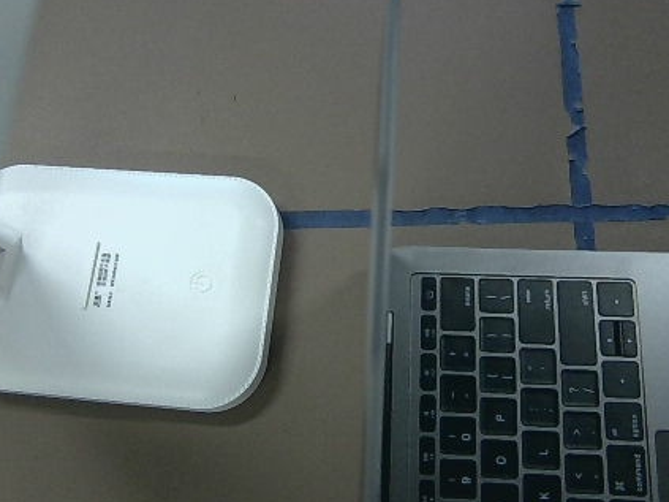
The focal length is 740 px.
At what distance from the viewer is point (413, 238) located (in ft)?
1.27

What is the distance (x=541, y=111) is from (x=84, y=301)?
26.3 cm

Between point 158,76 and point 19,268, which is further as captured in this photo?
point 158,76

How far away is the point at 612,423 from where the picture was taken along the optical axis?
34.2 cm

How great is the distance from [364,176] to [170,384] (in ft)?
0.49

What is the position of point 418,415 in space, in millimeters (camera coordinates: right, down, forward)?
(40, 79, 352)

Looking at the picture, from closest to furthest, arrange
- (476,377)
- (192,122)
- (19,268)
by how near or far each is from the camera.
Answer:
(476,377)
(19,268)
(192,122)

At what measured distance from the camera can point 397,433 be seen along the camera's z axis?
351mm

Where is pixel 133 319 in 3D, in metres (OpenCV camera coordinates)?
(-0.103, 0.035, 0.375)

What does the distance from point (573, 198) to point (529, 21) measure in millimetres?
109

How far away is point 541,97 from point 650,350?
14.6cm

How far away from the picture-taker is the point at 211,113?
1.392ft

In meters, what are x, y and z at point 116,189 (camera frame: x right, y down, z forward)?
(-0.119, -0.034, 0.401)

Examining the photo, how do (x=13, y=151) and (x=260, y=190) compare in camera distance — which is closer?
(x=260, y=190)

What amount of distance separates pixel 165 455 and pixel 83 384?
5.5 centimetres

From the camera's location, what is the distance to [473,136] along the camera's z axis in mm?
401

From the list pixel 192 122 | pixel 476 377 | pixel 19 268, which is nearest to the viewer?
pixel 476 377

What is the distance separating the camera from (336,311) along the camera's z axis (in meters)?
0.38

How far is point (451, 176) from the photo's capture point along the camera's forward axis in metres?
0.40

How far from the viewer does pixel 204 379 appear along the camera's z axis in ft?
1.19

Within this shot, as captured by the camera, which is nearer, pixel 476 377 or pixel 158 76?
pixel 476 377

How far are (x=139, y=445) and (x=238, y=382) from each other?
6.1cm

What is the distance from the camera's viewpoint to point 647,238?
37.3 cm
